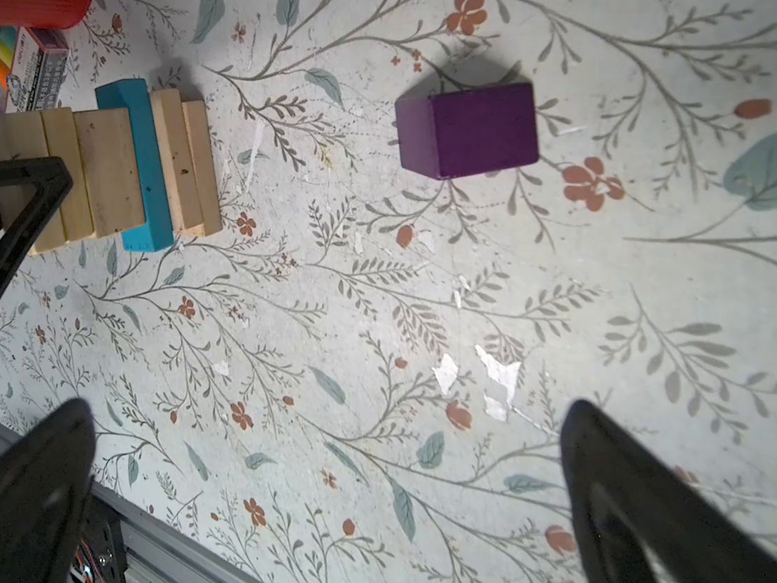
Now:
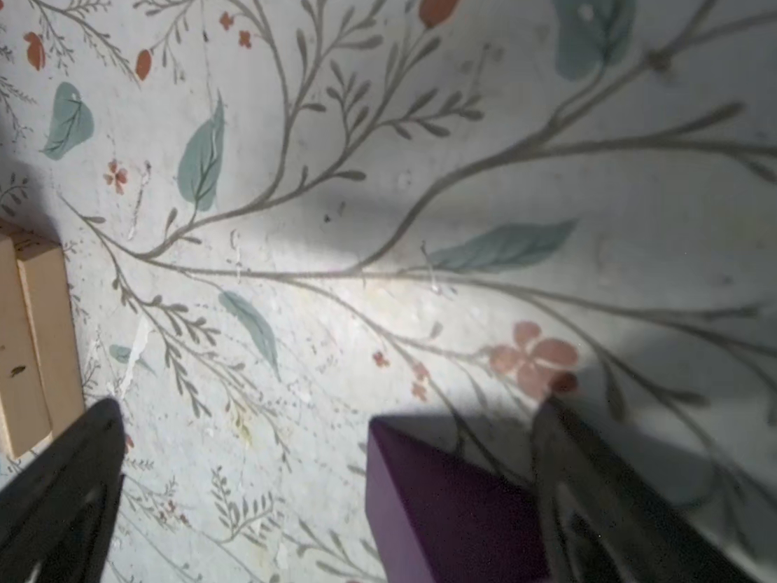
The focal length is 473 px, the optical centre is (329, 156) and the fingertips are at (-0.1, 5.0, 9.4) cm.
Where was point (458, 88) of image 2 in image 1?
out of view
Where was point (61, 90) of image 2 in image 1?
out of view
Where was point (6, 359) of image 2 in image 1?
[178, 162]
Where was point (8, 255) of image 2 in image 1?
[177, 98]
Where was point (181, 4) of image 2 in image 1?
out of view
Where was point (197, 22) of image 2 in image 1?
out of view
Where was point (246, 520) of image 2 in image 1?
[333, 230]
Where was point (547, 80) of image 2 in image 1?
out of view
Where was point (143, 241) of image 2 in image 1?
[257, 66]
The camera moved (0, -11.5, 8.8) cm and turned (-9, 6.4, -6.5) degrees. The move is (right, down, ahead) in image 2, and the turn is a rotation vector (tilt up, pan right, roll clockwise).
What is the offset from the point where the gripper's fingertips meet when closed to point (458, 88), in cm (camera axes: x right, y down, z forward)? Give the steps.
Match in image 1: out of view, so can't triangulate
Estimated depth ≈ 9.0 cm
Right of the camera = (x - centre x) · depth / focal length = (458 - 329) · 9.0 / 473 = 2.5 cm
Down from the camera = (y - centre y) · depth / focal length = (88 - 156) · 9.0 / 473 = -1.3 cm
From the fingertips = (right, down, depth) - fingertips = (2.5, -1.3, 9.0) - (-0.1, 5.0, 9.4) = (2.6, -6.3, -0.4) cm
Between the fingers? no
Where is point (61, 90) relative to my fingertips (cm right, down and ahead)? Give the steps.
Match in image 1: out of view, so can't triangulate
Estimated depth ≈ 15.4 cm
Right of the camera ≈ -8.7 cm
Down from the camera ≈ -2.0 cm
From the fingertips = (right, down, depth) - fingertips = (-8.7, -2.0, 15.4) - (-0.1, 5.0, 9.4) = (-8.6, -7.0, 6.0) cm
Between the fingers? no
